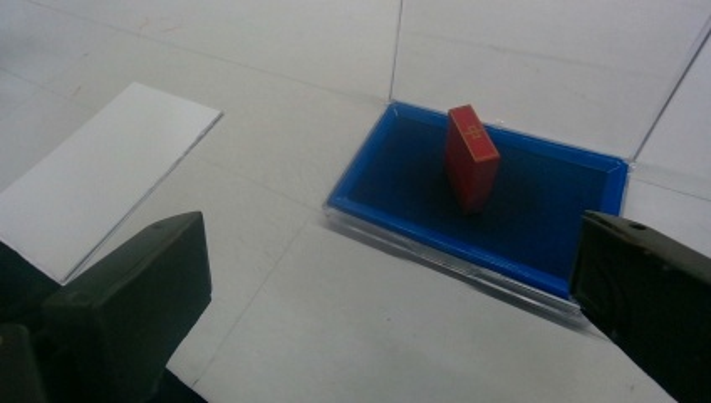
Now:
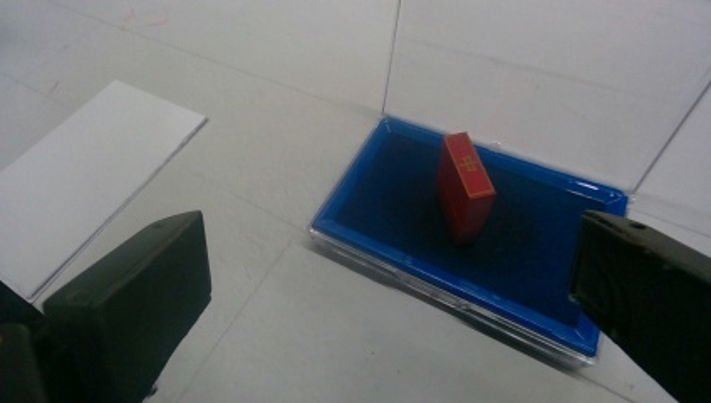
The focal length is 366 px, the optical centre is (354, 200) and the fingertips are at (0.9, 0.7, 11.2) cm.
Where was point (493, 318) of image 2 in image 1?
[504, 281]
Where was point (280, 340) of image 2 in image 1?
[300, 310]
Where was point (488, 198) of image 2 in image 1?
[494, 163]
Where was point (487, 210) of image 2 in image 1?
[492, 176]
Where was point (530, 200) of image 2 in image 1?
[534, 171]
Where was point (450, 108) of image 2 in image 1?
[454, 93]
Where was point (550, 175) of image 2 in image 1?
[552, 148]
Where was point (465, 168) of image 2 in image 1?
[470, 136]
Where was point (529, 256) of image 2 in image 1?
[535, 222]
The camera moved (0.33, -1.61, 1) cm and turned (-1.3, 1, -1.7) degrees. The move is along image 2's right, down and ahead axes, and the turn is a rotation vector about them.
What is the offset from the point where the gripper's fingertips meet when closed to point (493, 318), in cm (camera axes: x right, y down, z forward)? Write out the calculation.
Same point in image 1: (504, 281)
Lens distortion: small
Without the rotation = (504, 281) rotated by (1.3, -1, 1.7) degrees = (494, 276)
Shift in y = 276 - 318 = -42 px
Pixels from centre = 276 - 200 = 76 px
Depth = (focal length * move down - pixels from centre * move ahead) / shift = (366 * (-1.61) - 76 * 1) / (-42) = (-589.26 - 76) / (-42) = -665.26 / (-42) = 15.8 cm
Right of the camera = (x - centre x) * depth / focal length = (493 - 354) * 15.8 / 366 = 6.0 cm
Down from the camera = (y - centre y) * depth / focal length = (318 - 200) * 15.8 / 366 = 5.1 cm
From the fingertips = (right, down, depth) - fingertips = (6.0, 5.1, 15.8) - (0.9, 0.7, 11.2) = (5.1, 4.4, 4.6) cm
Between the fingers? no
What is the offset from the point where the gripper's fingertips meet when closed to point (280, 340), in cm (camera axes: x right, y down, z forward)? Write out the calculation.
Same point in image 1: (300, 310)
Lens distortion: small
Without the rotation = (300, 310) rotated by (1.3, -1, 1.7) degrees = (291, 300)
Shift in y = 300 - 340 = -40 px
Pixels from centre = 300 - 200 = 100 px
Depth = (focal length * move down - pixels from centre * move ahead) / shift = (366 * (-1.61) - 100 * 1) / (-40) = (-589.26 - 100) / (-40) = -689.26 / (-40) = 17.2 cm
Right of the camera = (x - centre x) * depth / focal length = (280 - 354) * 17.2 / 366 = -3.5 cm
Down from the camera = (y - centre y) * depth / focal length = (340 - 200) * 17.2 / 366 = 6.6 cm
From the fingertips = (right, down, depth) - fingertips = (-3.5, 6.6, 17.2) - (0.9, 0.7, 11.2) = (-4.4, 5.9, 6.0) cm
Between the fingers? no
